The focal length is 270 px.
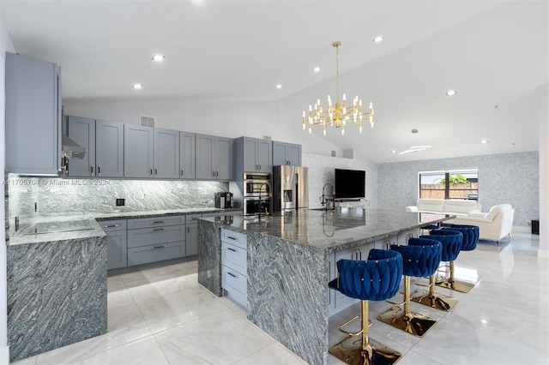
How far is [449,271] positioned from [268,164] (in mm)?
3617

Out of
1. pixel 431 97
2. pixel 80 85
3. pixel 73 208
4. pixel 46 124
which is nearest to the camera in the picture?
pixel 46 124

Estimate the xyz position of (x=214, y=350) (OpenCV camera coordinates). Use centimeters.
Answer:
(-47, 131, 210)

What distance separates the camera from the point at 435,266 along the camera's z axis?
243 cm

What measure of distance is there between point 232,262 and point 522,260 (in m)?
5.01

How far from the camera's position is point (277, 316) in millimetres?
2209

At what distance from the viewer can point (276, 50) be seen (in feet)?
10.5

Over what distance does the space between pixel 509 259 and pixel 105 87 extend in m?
6.81

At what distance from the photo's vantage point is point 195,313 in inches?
107

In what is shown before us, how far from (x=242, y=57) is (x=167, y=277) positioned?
3.10m

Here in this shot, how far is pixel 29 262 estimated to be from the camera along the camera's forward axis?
6.73 ft

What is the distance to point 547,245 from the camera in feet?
15.5

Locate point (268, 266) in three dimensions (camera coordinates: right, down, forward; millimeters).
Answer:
(-54, 716, 2287)

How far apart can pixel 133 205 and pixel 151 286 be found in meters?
1.59

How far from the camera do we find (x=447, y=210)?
7625mm

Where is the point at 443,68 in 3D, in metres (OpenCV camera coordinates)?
(2.89, -1.95, 4.62)

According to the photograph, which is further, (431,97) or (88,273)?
(431,97)

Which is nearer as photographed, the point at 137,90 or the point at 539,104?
the point at 137,90

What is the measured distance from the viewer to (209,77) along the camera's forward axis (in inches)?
149

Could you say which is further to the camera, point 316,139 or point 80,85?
point 316,139

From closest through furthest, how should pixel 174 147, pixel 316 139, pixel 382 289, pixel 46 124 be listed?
pixel 382 289, pixel 46 124, pixel 174 147, pixel 316 139

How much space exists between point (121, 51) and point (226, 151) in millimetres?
2885

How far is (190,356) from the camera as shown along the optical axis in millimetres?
2029
